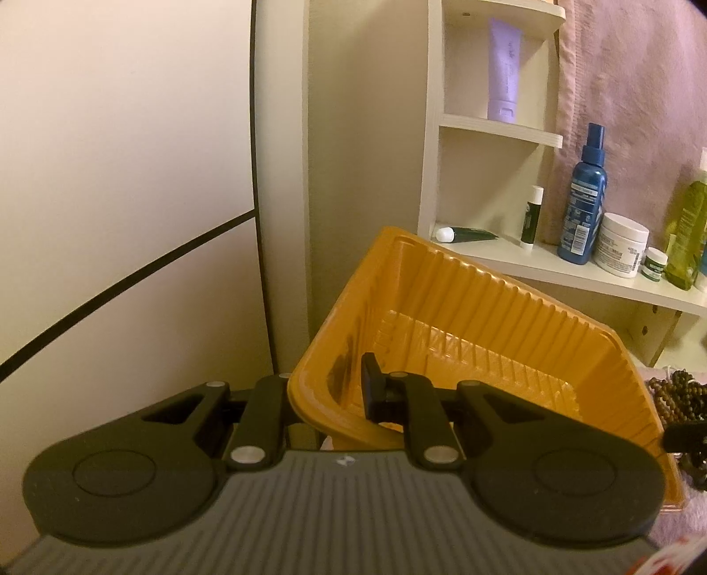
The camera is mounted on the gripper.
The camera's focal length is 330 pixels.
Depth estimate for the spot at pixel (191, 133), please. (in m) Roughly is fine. 0.27
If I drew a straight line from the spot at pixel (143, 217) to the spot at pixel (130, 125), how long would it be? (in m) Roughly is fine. 0.08
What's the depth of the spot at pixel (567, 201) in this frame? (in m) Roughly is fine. 0.31
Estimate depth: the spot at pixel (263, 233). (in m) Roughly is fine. 0.43
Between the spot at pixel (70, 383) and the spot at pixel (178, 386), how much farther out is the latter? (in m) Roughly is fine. 0.13
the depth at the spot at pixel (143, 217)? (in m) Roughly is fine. 0.24
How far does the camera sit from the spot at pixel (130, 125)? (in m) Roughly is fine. 0.20
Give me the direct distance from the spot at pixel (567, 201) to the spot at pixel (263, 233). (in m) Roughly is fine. 0.38
